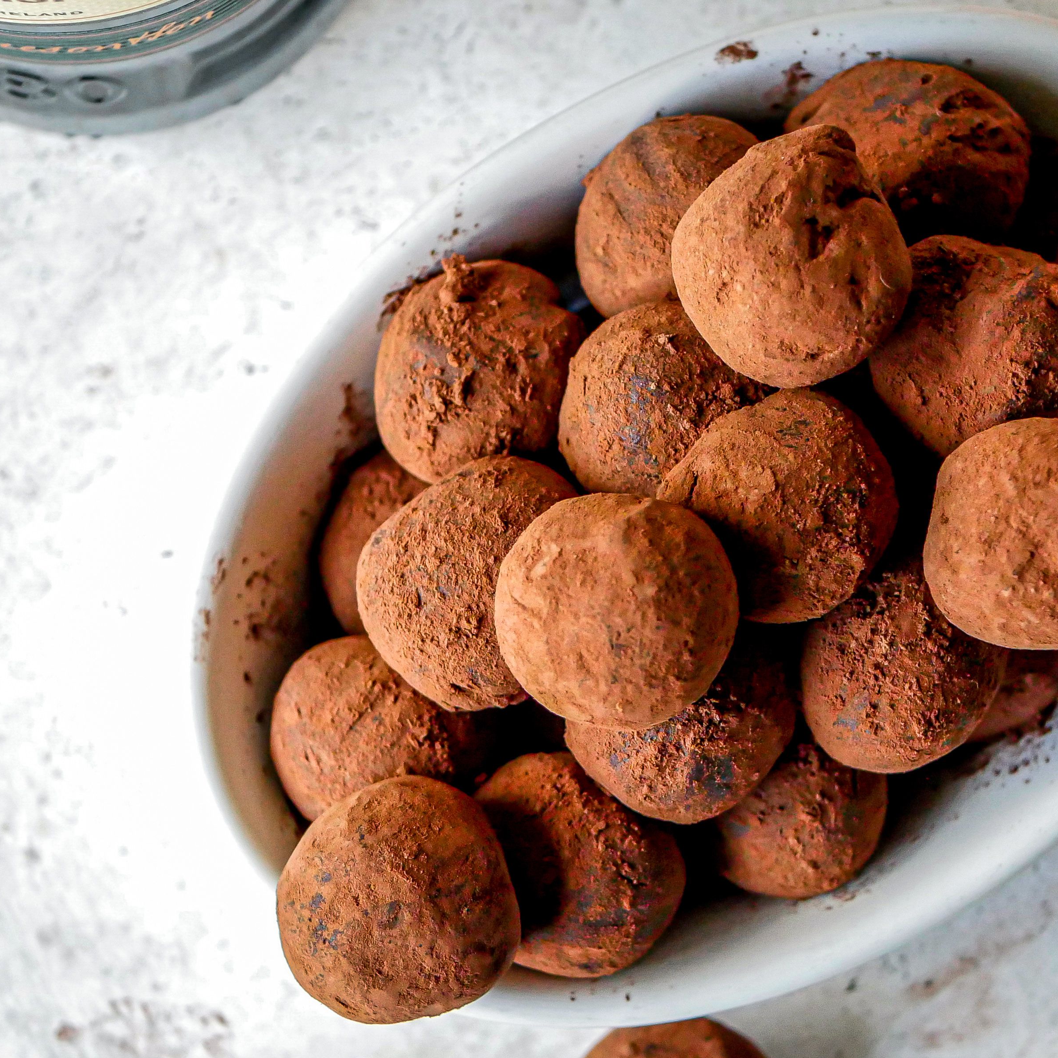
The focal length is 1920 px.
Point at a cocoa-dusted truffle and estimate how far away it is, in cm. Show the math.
Location: (791, 261)
Opposite edges: (787, 384), (797, 132)
Apparent span = √((797 - 787)² + (384 - 132)²) = 252 px
True span ≈ 3.2 cm
Distance from the camera = focal length · true span / apparent span = 1920 · 3.2 / 252 = 24.4 cm
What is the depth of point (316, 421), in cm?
29.5
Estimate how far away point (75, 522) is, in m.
0.351
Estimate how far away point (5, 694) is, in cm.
35.5
